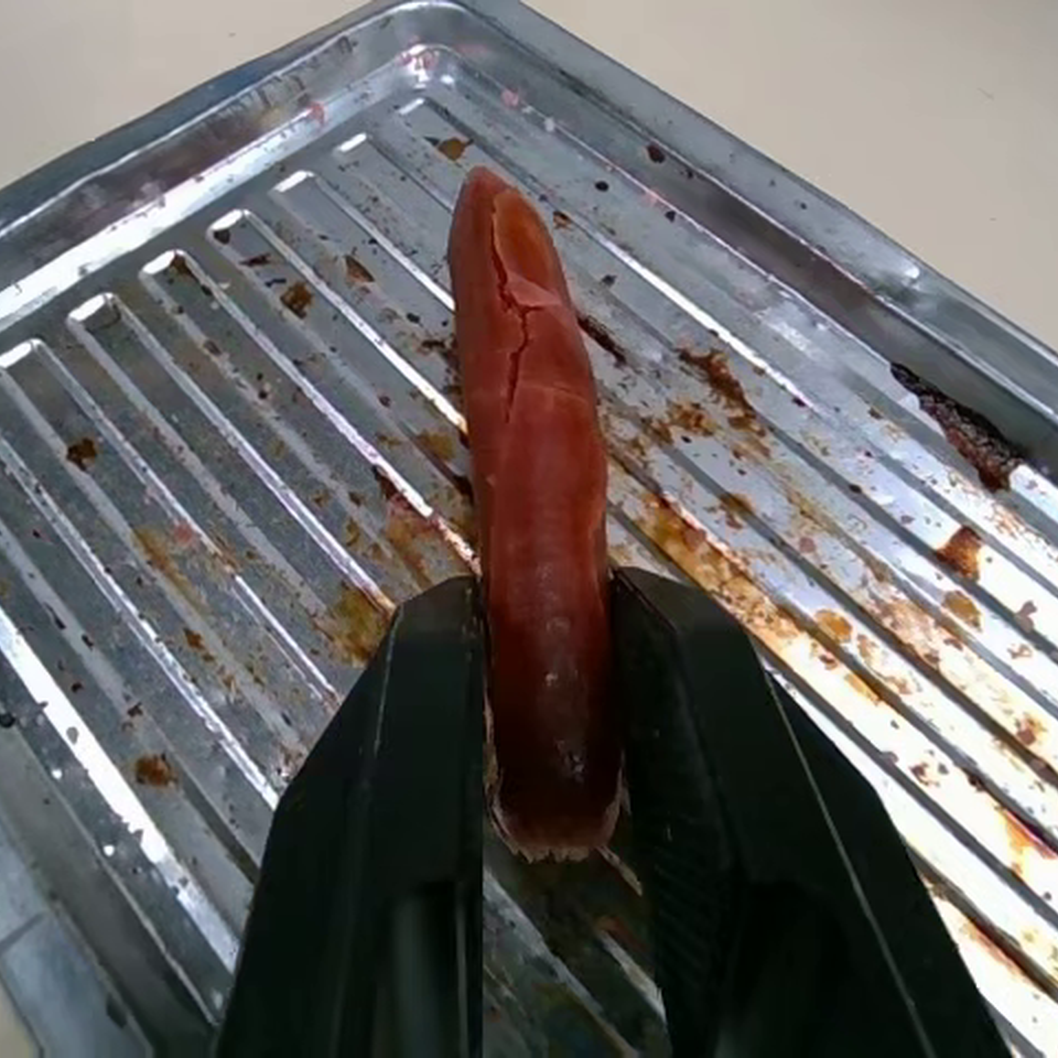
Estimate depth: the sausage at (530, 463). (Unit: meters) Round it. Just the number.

0.11

